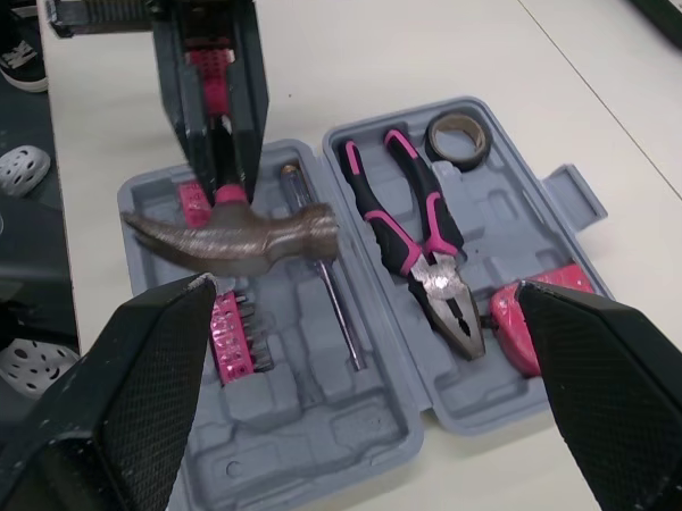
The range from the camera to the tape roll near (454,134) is 30.3 centimeters.
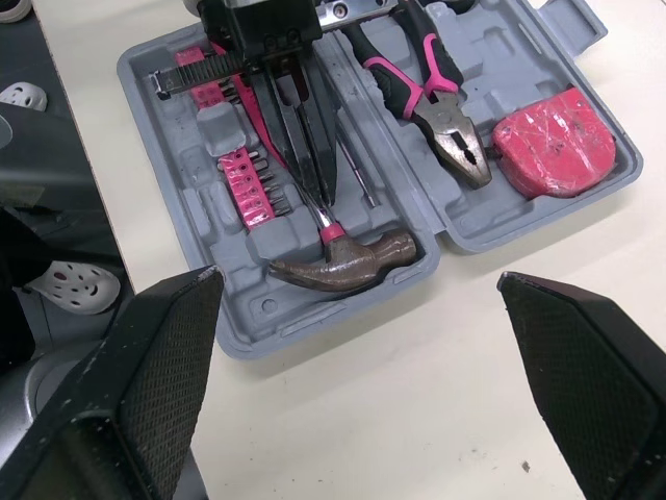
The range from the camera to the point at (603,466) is 6.6 centimeters.
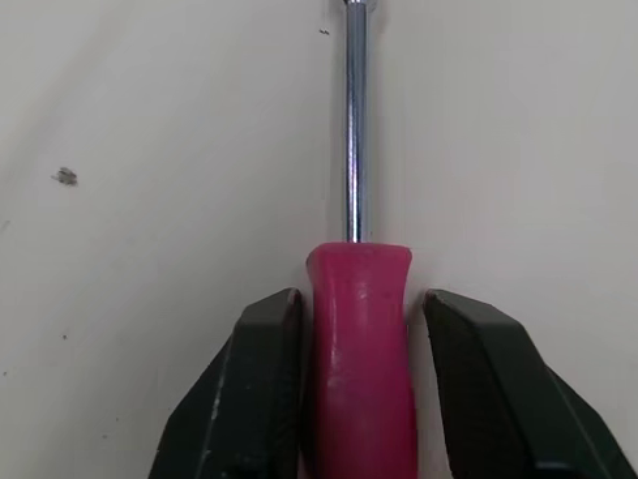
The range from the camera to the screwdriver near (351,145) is 10.4 centimeters.
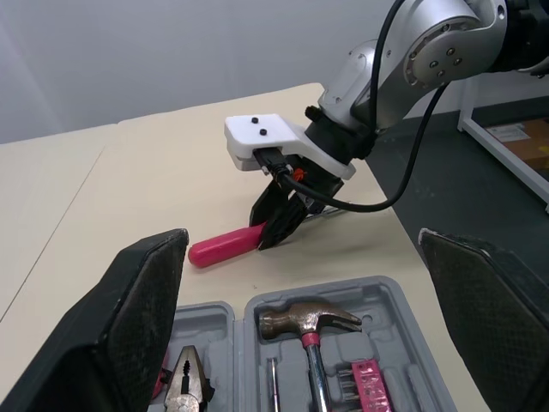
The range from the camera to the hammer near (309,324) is 24.1 centimeters.
